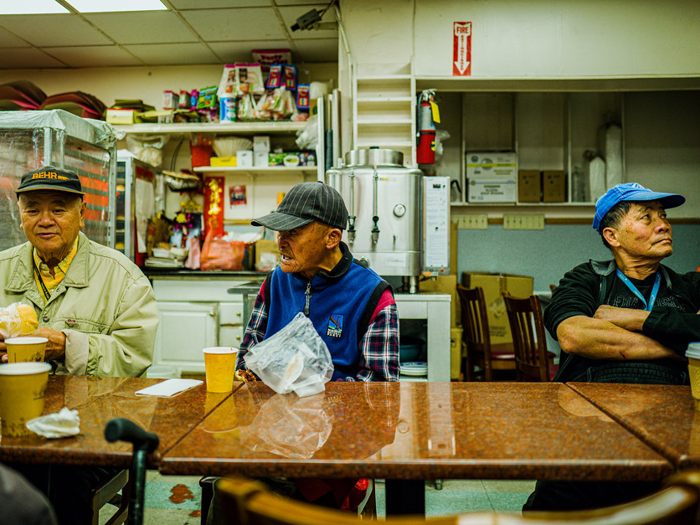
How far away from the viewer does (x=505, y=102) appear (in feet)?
18.4

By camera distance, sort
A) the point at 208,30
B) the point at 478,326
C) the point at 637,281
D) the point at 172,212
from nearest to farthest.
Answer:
the point at 637,281, the point at 478,326, the point at 208,30, the point at 172,212

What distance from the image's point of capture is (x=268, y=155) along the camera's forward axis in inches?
209

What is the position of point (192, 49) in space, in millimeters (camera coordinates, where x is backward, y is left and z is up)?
(-5229, 1539, 2073)

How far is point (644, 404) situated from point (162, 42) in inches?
199

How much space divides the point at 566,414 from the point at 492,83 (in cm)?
363

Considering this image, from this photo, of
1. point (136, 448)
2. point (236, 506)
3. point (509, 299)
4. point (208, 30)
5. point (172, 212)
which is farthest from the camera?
point (172, 212)

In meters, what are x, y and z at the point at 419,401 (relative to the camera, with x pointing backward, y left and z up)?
(-1.40, -0.18, -0.36)

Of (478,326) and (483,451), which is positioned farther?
(478,326)

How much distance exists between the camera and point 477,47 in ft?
14.0

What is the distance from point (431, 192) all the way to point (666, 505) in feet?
11.2

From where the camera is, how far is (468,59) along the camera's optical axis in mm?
4260

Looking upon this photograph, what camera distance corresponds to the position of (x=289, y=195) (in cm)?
193

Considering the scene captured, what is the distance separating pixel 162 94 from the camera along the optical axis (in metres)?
5.72

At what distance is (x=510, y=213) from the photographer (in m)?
5.54

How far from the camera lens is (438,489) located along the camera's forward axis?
2.87 m

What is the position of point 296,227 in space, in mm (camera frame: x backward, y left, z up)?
(-1803, 178, 118)

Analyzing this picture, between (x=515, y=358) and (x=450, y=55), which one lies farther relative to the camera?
(x=450, y=55)

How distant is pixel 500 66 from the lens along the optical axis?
4253mm

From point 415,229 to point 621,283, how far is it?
1.86m

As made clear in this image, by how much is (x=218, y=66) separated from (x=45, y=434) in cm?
528

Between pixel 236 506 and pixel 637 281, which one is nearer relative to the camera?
pixel 236 506

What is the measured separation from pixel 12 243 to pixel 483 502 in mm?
2972
